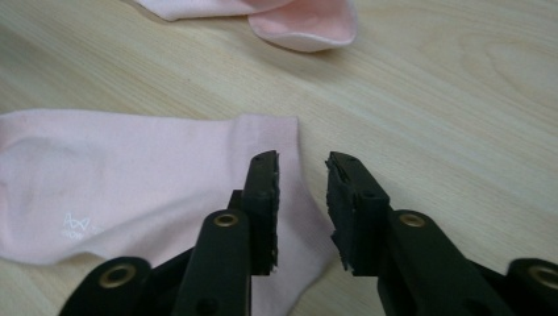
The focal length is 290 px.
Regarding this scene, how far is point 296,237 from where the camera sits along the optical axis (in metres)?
0.124

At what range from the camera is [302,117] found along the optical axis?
0.143 m

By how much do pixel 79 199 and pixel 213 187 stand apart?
68 mm

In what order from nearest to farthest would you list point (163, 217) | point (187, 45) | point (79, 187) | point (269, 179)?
1. point (269, 179)
2. point (163, 217)
3. point (79, 187)
4. point (187, 45)

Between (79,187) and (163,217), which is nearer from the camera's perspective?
(163,217)

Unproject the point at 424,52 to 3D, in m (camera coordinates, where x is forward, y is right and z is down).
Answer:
(0.149, 0.077, -0.056)

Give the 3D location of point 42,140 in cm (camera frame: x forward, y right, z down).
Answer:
(15.2, -12.6, -0.9)

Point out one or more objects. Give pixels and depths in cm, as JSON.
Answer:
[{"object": "sock", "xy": [132, 171], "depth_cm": 14.0}]

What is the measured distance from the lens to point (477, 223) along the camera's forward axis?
0.119m

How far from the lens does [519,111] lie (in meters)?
0.134

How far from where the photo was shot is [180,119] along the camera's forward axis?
149 millimetres

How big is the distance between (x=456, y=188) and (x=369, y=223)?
0.247 feet

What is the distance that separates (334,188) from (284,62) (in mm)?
91

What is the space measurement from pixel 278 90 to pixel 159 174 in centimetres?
7.3

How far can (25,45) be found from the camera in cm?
17.9

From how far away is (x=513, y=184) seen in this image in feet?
0.403

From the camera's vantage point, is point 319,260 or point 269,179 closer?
point 269,179

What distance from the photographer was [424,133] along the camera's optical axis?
13.5 centimetres
